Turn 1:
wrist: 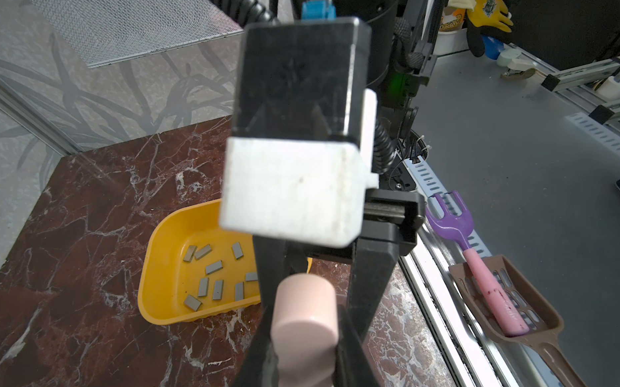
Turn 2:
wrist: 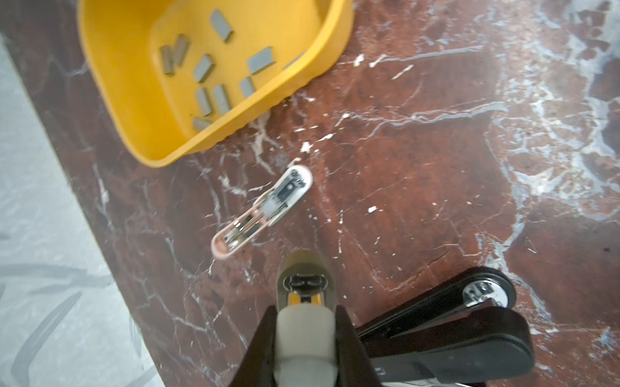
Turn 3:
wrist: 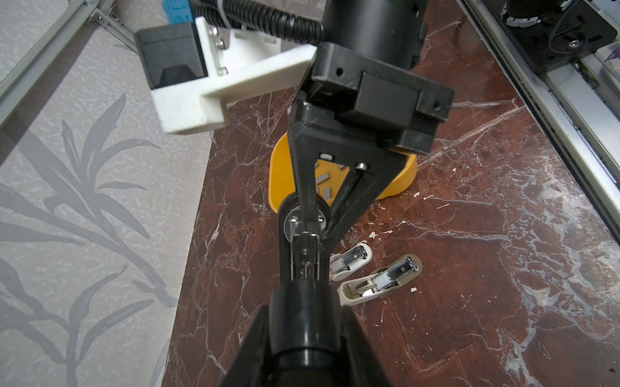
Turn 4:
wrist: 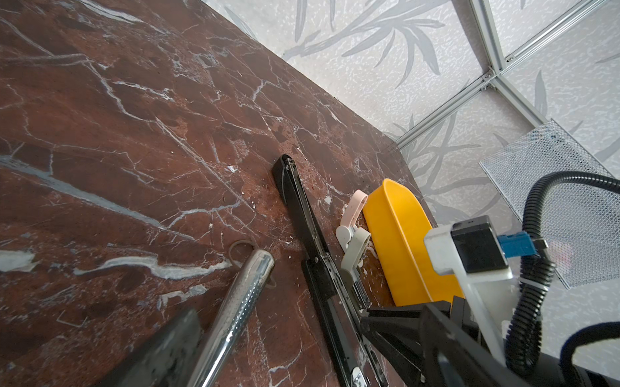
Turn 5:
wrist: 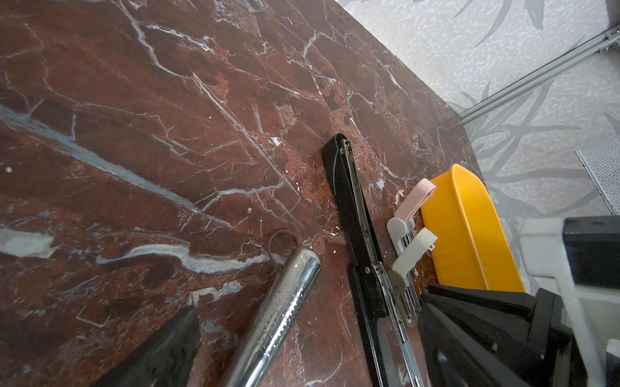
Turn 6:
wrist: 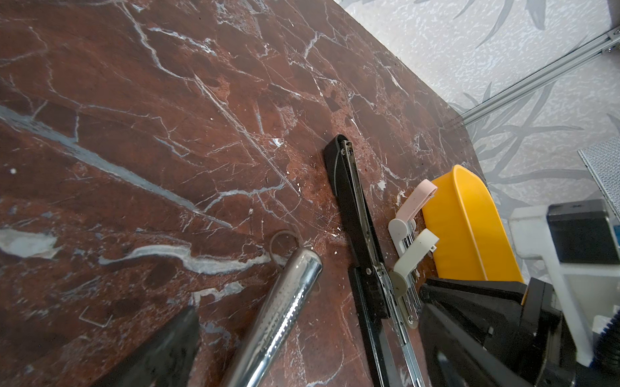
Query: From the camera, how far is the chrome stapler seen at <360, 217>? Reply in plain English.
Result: I'd estimate 0.237 metres.
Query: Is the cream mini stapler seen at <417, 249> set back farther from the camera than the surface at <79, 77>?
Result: Yep
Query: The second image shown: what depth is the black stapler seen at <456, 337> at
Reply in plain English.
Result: Somewhere near 0.149 metres.
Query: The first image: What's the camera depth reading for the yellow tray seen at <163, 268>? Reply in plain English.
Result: I'd estimate 0.353 metres.
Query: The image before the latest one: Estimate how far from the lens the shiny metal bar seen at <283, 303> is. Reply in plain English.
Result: About 0.151 metres.
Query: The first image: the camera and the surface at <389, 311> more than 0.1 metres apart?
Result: Yep
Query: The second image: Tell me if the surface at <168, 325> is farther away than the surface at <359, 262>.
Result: Yep
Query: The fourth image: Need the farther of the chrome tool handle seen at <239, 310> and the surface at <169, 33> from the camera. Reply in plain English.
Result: It's the surface at <169, 33>.
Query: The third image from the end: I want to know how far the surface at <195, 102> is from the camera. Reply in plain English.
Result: It's about 0.288 metres away.
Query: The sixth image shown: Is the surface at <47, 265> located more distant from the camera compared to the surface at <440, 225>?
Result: Nope
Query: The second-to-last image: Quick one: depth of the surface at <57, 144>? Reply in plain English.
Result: It's about 0.130 metres away.
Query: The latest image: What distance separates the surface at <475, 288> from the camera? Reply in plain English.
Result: Approximately 0.210 metres.
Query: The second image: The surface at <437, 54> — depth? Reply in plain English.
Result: The camera is 0.160 metres from the surface at <437, 54>.
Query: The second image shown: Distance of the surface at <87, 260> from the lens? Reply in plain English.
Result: Close to 0.441 metres.
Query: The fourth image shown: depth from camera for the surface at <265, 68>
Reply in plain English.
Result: It's 0.461 metres away.
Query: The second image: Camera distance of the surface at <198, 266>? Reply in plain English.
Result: 0.326 metres or so.
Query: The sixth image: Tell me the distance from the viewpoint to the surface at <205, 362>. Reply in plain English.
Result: About 0.141 metres.
